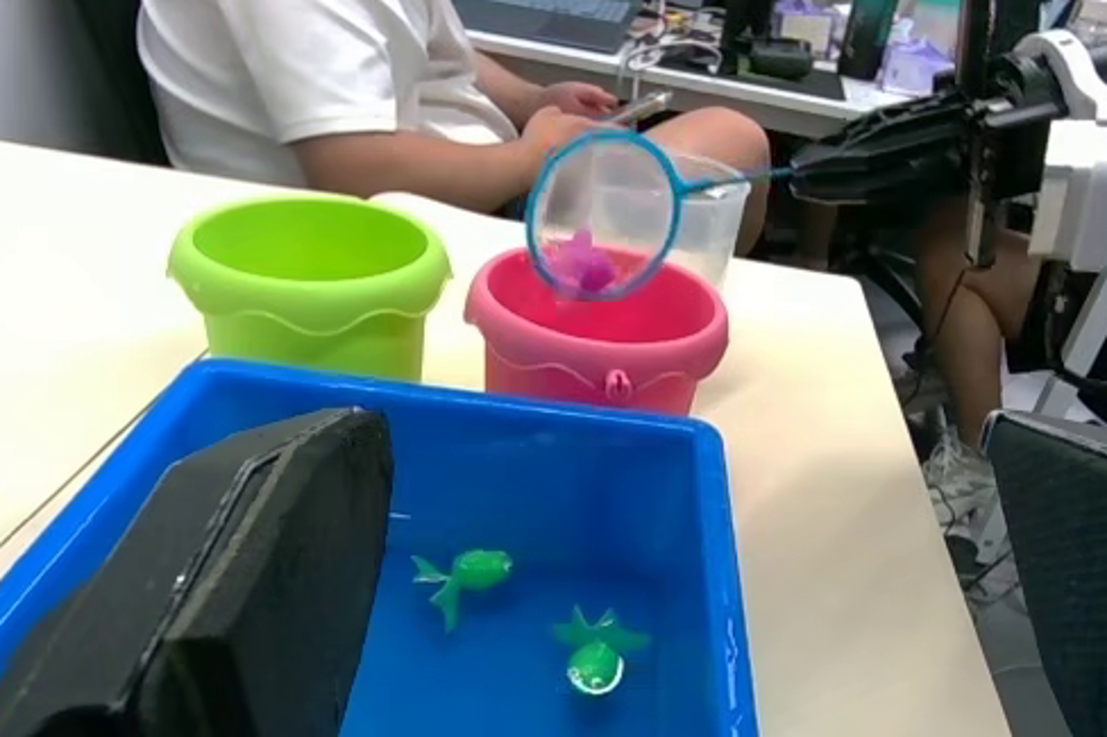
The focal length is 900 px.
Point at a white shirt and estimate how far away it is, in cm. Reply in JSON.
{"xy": [336, 46], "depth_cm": 78.8}
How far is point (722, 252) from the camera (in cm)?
46.6
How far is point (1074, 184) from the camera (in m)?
0.295
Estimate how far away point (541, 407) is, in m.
0.318
